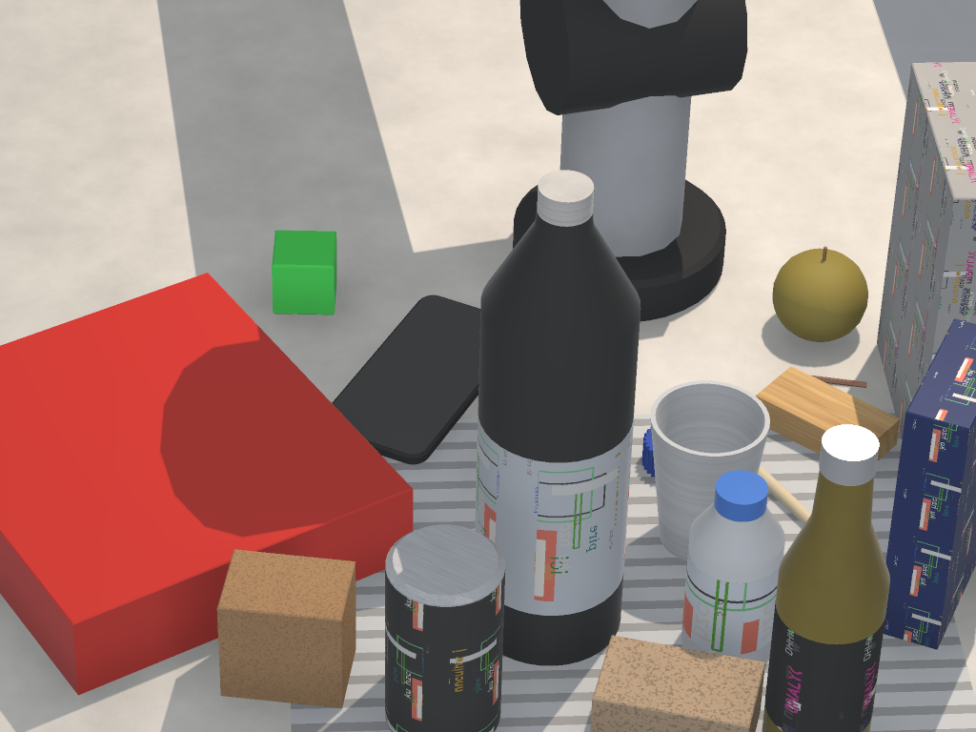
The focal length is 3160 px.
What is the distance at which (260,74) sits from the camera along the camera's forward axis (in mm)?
2329

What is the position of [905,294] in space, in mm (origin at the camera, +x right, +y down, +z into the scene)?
(263, -45, 1987)

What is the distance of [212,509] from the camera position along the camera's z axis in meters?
1.86

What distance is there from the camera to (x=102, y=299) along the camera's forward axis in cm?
211.0

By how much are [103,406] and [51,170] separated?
0.34 metres

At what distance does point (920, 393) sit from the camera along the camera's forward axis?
1779 millimetres

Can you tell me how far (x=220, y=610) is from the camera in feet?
5.82

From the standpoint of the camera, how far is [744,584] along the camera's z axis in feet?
5.90

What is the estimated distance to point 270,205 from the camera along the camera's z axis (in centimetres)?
219.9

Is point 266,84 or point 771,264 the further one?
point 266,84

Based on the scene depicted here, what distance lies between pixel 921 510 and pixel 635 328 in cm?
21.2

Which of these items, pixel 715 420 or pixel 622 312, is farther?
pixel 715 420

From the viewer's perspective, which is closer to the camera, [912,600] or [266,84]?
[912,600]

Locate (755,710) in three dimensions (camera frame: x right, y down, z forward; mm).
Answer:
(150, 194, 1774)

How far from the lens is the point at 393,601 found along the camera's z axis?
172.8cm

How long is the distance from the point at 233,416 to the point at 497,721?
0.27 metres

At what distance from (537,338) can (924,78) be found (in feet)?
1.24
